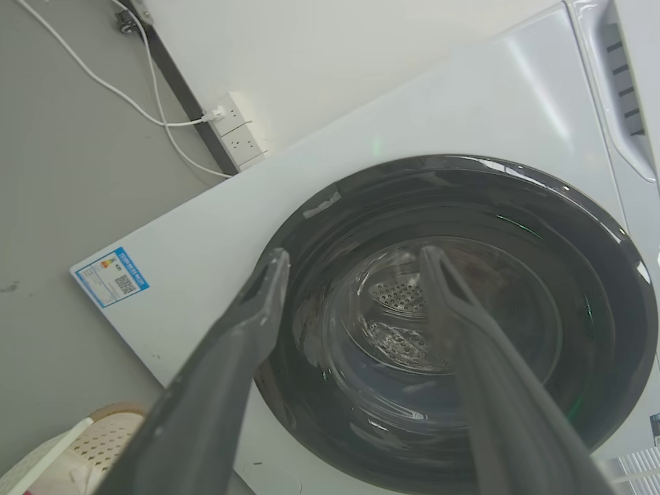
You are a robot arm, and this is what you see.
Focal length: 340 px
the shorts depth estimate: not found
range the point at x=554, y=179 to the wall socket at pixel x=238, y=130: 94.6 cm
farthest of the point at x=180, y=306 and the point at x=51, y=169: the point at x=51, y=169
